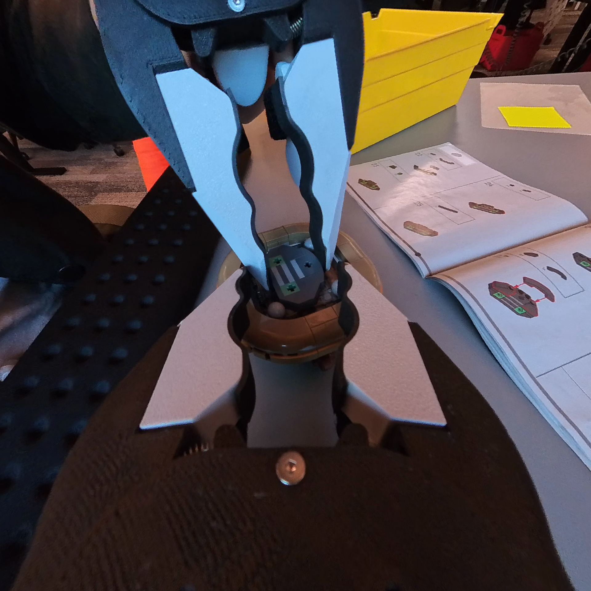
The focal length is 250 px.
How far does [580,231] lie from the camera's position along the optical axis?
0.686 feet

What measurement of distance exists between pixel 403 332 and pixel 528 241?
0.744ft

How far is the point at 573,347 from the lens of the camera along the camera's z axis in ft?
0.52

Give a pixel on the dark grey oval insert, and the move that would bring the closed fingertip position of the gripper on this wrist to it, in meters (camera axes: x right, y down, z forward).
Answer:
(294, 278), offset (0.001, 0.003, -0.006)

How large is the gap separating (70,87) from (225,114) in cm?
22.8

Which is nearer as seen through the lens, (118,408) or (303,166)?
(118,408)

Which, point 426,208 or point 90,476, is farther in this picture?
point 426,208

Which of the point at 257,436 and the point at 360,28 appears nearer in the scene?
the point at 360,28

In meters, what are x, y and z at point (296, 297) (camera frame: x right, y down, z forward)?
(0.000, 0.001, 0.139)

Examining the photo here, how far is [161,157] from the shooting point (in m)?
1.18

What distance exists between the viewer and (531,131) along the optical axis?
0.35m

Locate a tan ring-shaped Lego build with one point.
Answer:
(287,335)

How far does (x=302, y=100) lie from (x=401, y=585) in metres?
0.14

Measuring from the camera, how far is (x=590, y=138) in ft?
1.07

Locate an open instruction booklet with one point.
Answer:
(473, 223)

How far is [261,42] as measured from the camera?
10.6cm

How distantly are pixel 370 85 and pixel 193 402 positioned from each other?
35.6 centimetres

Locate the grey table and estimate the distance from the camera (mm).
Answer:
[400,287], 204 mm

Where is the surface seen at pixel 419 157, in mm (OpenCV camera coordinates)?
(163, -182, 326)

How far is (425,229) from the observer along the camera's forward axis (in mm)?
238

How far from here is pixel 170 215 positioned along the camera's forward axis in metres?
0.25
